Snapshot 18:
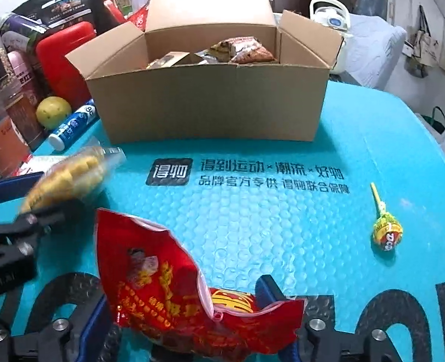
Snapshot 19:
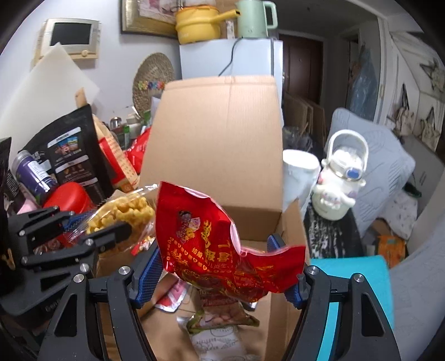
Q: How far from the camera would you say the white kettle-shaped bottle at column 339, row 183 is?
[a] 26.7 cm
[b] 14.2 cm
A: a
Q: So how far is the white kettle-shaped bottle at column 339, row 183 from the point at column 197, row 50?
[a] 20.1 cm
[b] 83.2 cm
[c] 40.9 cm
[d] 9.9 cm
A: b
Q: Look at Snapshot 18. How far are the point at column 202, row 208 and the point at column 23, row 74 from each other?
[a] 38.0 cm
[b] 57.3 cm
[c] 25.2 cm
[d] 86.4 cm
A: a
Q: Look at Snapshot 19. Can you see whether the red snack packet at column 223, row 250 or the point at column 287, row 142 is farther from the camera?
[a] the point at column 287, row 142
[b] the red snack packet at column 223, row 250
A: a
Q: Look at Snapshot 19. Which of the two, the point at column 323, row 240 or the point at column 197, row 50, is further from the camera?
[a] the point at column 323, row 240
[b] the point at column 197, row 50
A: b
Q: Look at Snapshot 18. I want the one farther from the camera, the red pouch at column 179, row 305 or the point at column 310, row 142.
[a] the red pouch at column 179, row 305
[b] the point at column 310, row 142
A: b
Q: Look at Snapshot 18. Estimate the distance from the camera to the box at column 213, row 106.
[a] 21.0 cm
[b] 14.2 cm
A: a
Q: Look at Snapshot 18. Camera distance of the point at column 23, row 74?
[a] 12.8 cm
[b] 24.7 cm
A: b
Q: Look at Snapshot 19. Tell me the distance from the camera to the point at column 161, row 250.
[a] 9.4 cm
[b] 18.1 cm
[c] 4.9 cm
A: a
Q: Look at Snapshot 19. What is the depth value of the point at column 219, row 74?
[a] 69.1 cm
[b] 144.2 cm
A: a
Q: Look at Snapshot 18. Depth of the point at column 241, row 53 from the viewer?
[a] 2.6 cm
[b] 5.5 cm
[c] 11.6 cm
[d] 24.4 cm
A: d
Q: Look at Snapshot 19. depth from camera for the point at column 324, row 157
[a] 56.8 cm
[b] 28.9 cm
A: a
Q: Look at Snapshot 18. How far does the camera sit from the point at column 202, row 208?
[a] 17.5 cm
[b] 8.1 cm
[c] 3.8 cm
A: a
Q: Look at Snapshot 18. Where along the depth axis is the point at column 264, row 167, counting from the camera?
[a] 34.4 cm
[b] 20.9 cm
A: b
